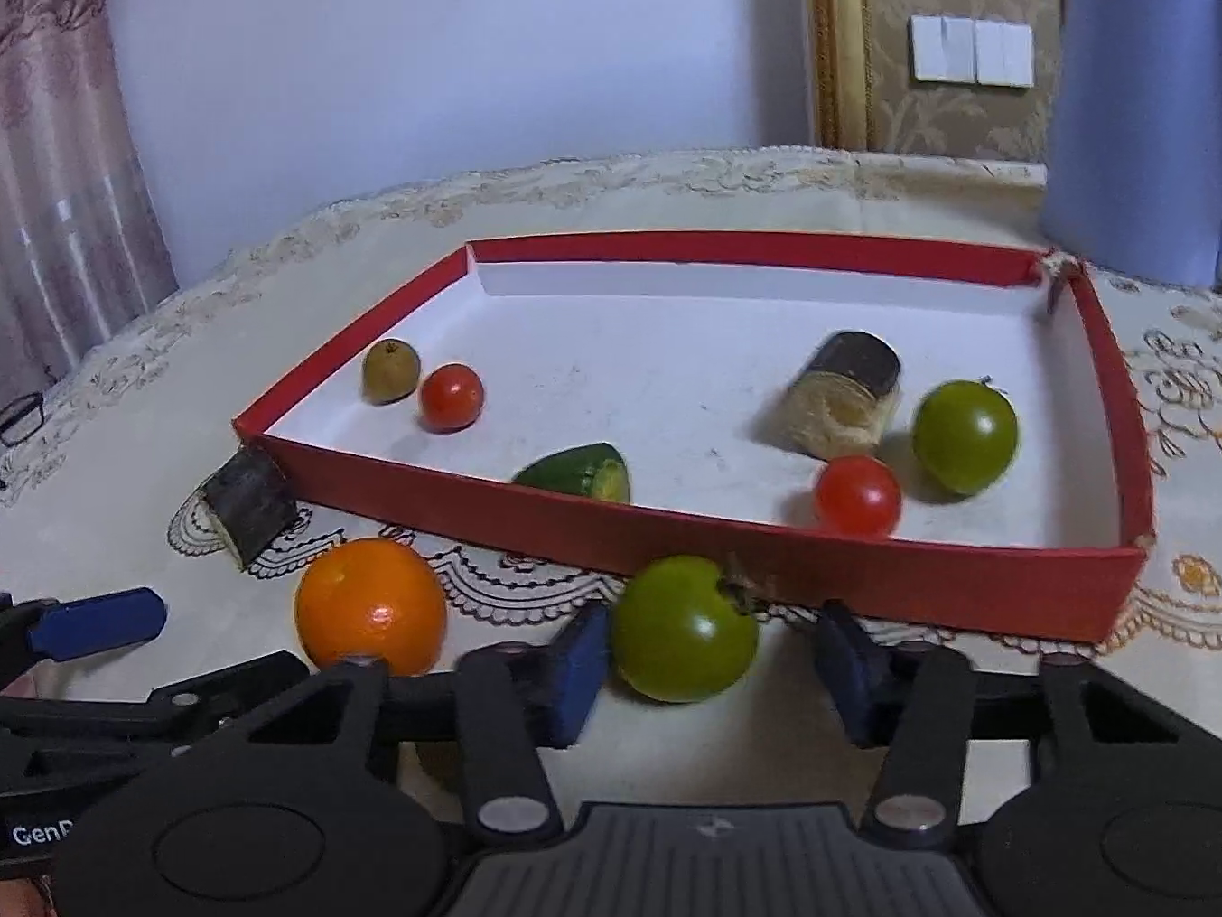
Reading this image like a line of Arabic text, which would you reach first, the green tomato located at (685, 627) or the blue kettle? Answer: the blue kettle
Suppose the blue kettle gets flicked horizontally so it crosses the whole picture before leaving. Does it go left or right? Answer: left
With x growing to the right, is centre_x minus the dark cut chunk's x greater than zero? Answer: no
Suppose you list the objects from nearest to farthest relative to the camera. Is the blue kettle listed later than the green tomato located at (685, 627)? Answer: yes
To move the red tray located at (902, 575) farther from the middle of the picture, which way would it have to go, right or left? Answer: right
Which side of the frame, left or right, holds the dark cut chunk? Answer: right
